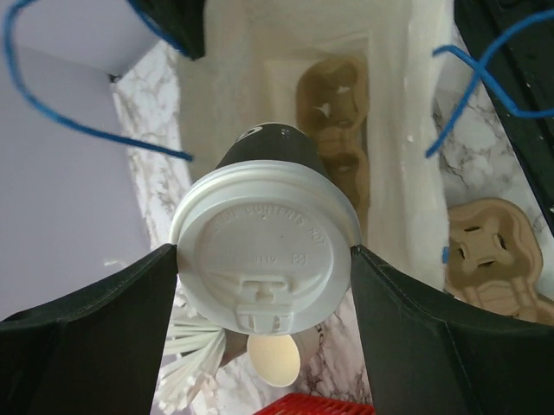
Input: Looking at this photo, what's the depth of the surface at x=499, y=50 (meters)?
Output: approx. 0.410 meters
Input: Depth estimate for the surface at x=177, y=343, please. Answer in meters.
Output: approx. 0.497 meters
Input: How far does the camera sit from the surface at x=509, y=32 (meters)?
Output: approx. 0.404 meters
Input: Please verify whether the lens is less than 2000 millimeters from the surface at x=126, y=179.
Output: yep
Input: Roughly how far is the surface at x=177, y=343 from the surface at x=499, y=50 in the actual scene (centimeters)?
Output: approx. 58.1 centimeters
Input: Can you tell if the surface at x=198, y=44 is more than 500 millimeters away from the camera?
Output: nope
